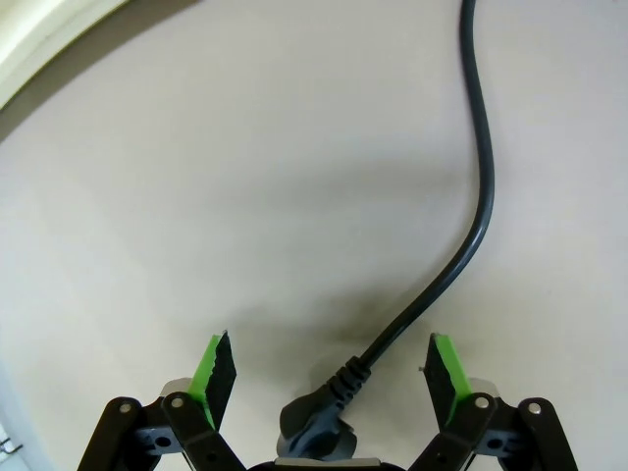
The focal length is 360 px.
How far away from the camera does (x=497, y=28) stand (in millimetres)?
128

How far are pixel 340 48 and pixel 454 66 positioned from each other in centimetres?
5.3

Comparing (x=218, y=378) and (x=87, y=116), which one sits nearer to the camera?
(x=218, y=378)

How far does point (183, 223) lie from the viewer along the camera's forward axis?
0.183 meters

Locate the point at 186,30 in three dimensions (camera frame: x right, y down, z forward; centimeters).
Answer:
(-7.2, -12.0, 16.6)

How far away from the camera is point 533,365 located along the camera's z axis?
0.147 metres

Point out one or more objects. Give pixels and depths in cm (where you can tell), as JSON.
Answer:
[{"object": "desk", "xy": [177, 197], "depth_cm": 18.2}, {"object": "cable", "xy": [480, 197]}]

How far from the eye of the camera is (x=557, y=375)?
14.4cm

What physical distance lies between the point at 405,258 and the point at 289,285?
0.057 m

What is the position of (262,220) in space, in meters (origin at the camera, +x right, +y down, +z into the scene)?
(-0.026, -0.011, 0.171)

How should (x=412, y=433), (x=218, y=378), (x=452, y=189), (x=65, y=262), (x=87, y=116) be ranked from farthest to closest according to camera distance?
(x=65, y=262)
(x=87, y=116)
(x=412, y=433)
(x=452, y=189)
(x=218, y=378)

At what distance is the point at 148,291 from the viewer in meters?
0.197

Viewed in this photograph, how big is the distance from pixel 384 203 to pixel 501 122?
66 millimetres

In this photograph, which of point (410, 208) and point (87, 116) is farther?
point (87, 116)

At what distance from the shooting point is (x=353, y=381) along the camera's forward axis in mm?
156

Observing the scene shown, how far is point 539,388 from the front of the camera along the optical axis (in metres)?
0.147

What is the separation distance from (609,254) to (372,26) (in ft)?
0.521

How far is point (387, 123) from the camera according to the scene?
149mm
